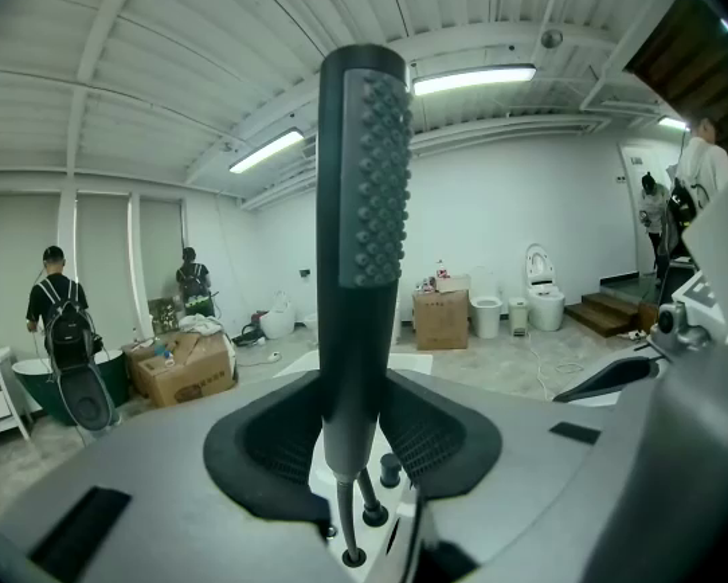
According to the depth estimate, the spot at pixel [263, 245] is five hundred forty centimetres from the camera.
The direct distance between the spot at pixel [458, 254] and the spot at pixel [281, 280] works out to four hundred forty-five centimetres.
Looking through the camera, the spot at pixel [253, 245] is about five hundred twenty-one centimetres away.
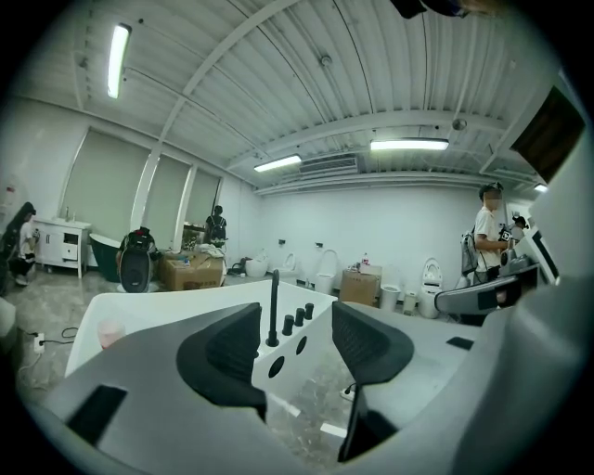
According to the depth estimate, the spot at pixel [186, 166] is three hundred fifty-eight centimetres from the camera.
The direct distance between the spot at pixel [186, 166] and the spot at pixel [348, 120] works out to four hundred eighty-nine centimetres.
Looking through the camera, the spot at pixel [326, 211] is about four hundred eighty-two centimetres away.
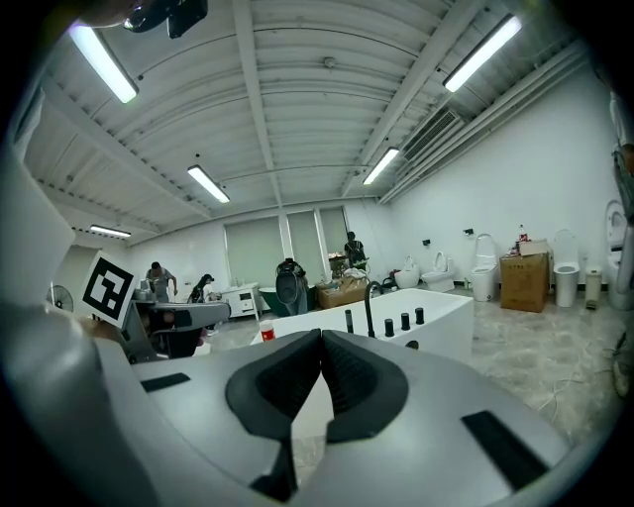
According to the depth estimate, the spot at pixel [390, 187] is five hundred forty-two centimetres from the camera.
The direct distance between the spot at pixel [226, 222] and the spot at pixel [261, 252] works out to one hundred eighty centimetres.
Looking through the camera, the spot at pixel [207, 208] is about four hundred forty-eight centimetres away.
